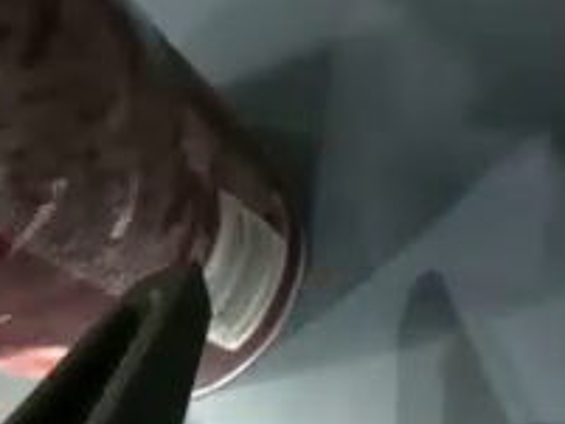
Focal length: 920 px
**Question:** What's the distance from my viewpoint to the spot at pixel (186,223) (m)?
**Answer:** The camera is 0.16 m from the spot at pixel (186,223).

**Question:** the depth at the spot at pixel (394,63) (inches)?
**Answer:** The camera is 9 in from the spot at pixel (394,63).

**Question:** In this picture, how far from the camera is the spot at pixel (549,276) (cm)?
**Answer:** Estimated at 20 cm.

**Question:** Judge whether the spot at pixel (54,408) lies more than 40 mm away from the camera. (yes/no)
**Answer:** Yes.

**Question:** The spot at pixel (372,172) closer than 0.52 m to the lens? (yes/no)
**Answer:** Yes.

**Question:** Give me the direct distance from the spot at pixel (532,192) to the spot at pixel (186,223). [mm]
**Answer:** Just about 87 mm.

